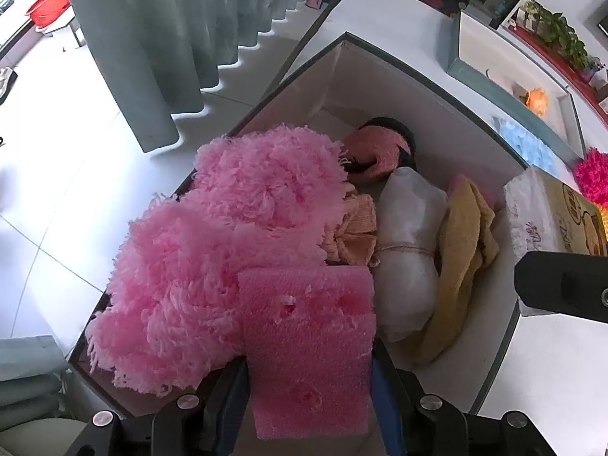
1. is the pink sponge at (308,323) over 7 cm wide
Nope
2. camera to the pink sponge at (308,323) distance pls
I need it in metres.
Roughly 0.099 m
